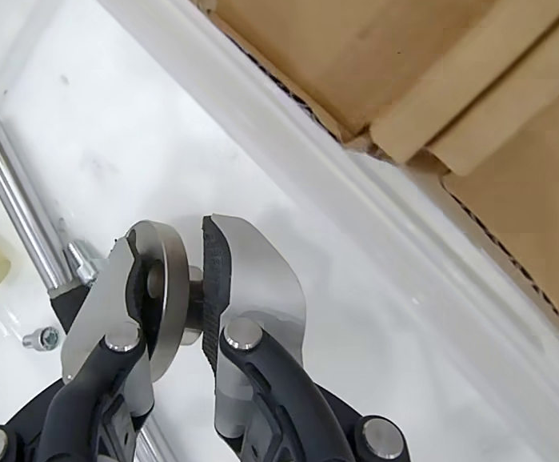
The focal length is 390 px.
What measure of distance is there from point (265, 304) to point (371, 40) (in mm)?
100

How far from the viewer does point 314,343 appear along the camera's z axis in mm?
162

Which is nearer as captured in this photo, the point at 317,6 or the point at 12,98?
the point at 317,6

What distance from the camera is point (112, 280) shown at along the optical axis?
0.313ft

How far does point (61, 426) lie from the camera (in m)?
0.061

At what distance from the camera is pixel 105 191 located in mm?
164

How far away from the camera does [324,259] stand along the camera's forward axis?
0.155 metres

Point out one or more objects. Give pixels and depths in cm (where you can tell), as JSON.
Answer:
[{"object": "steel rod", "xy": [14, 198], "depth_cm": 16.4}, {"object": "clear tray", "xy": [223, 56]}, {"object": "small metal disc", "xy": [165, 299]}, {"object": "tiny bolt", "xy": [43, 340], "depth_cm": 18.2}]

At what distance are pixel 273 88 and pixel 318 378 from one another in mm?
118

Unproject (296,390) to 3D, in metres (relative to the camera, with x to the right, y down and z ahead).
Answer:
(0.002, 0.031, 0.074)

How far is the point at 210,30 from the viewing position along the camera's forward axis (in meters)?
0.140

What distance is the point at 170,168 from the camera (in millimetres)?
158

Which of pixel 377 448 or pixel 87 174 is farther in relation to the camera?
pixel 87 174

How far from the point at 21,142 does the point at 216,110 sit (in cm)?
9.8

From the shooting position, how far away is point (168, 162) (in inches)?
6.20

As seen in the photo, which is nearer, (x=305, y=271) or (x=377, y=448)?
(x=377, y=448)

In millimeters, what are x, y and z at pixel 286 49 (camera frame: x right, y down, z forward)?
(1, -64, 141)

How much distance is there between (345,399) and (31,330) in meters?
0.162
